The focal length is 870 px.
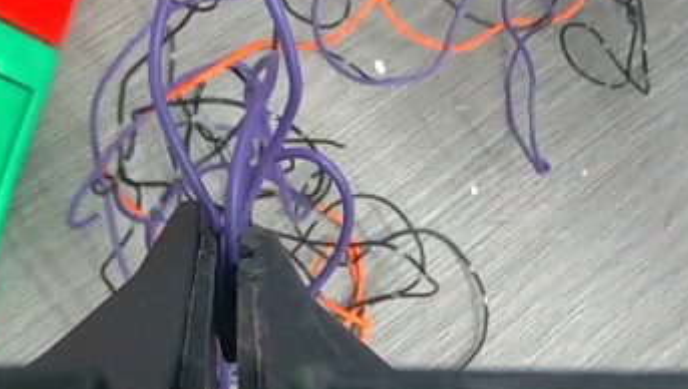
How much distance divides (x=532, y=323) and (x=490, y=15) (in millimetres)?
127

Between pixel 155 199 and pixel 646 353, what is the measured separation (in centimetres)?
21.3

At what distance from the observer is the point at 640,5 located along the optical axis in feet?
1.248

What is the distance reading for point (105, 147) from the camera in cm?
31.5

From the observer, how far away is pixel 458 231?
355 millimetres

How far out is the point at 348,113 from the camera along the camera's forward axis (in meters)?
0.343

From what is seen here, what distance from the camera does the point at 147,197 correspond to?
319 mm

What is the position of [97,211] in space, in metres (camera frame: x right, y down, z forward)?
(-0.092, 0.006, 0.314)

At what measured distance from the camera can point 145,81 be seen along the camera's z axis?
12.59 inches

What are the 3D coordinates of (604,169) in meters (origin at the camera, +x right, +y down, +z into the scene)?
(0.107, -0.011, 0.374)

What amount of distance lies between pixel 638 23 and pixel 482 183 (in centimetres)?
10.0

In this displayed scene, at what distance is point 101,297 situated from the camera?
315mm

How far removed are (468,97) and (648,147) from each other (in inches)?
3.28

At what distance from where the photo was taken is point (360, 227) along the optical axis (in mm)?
343

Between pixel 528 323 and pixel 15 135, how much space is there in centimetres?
21.4

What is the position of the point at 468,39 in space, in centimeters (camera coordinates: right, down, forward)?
(5.0, -6.4, 35.8)

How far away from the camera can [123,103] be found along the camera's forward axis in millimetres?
317

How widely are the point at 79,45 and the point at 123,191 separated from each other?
57 millimetres
